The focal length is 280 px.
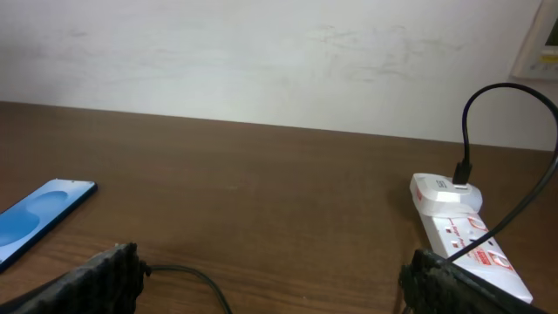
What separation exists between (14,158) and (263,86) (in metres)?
0.47

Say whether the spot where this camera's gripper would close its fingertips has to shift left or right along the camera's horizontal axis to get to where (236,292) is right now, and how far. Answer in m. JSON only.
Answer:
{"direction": "left", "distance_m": 0.038}

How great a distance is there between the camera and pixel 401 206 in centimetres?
39.9

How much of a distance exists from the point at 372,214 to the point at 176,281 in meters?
0.26

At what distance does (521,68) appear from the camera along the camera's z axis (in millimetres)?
497

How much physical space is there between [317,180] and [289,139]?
0.15 metres

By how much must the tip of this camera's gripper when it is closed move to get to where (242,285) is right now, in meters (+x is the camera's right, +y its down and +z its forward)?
(-0.033, 0.094, 0.186)

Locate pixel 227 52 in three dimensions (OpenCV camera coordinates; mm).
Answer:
(-99, -211, 578)

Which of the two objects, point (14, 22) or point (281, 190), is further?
point (14, 22)

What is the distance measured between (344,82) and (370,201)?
10.66 inches

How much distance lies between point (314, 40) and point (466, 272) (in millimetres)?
532

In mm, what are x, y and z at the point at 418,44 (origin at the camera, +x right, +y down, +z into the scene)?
(262, -204, 516)

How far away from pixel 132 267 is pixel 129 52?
64.5 centimetres

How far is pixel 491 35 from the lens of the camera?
0.49 metres

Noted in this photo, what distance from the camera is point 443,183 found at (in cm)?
34.3

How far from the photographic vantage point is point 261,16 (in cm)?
53.6

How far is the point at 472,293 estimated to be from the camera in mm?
65

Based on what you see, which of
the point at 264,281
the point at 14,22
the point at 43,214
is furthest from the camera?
the point at 14,22

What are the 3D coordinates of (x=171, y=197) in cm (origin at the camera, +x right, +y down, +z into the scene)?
(-14.9, 5.9, 40.0)

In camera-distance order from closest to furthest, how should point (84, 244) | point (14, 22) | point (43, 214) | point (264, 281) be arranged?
point (264, 281) < point (84, 244) < point (43, 214) < point (14, 22)

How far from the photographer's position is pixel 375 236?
1.128 ft

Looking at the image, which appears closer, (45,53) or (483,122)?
(483,122)

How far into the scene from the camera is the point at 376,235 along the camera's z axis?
1.138 ft

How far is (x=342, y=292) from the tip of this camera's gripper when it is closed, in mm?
217

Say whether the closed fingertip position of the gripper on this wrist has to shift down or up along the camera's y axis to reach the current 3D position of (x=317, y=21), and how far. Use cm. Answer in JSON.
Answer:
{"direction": "up", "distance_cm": 28.5}

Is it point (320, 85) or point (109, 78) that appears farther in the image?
point (109, 78)

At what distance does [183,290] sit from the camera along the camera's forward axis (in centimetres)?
27.3
